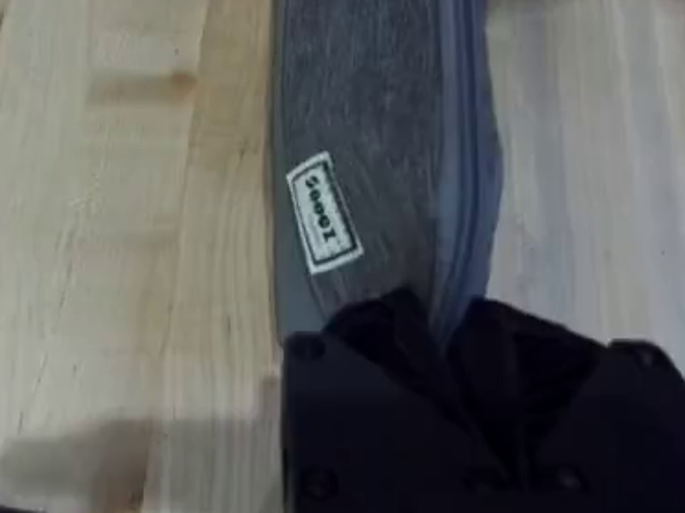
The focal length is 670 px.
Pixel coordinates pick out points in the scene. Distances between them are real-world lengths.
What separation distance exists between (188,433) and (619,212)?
0.196 metres

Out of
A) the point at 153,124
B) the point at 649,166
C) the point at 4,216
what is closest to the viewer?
the point at 4,216

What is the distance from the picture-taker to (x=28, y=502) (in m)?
0.223

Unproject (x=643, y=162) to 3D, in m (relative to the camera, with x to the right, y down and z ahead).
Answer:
(0.127, -0.040, 0.301)

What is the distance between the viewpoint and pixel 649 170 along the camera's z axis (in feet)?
0.985

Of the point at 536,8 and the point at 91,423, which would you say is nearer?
the point at 91,423

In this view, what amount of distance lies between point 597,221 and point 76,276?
212 mm

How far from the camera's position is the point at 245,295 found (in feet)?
0.847

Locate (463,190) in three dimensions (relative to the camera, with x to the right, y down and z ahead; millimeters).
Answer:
(32, -18, 186)

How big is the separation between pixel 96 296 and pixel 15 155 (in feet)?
0.235

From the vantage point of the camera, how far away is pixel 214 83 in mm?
287

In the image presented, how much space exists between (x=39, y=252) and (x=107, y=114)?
0.066 m

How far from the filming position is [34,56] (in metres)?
0.280

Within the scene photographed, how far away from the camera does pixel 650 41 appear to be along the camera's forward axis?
0.323 metres

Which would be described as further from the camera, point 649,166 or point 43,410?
point 649,166

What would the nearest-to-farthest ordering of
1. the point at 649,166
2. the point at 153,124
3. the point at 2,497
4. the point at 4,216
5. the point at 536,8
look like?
the point at 2,497, the point at 4,216, the point at 153,124, the point at 649,166, the point at 536,8

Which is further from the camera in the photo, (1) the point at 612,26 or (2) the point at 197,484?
(1) the point at 612,26

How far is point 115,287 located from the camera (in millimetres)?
252

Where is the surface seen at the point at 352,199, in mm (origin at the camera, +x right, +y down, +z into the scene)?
(3, -18, 209)

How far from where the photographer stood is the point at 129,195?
0.265m

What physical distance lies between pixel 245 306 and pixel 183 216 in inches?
1.79

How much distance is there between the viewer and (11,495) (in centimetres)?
22.3

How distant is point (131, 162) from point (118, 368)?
86 mm
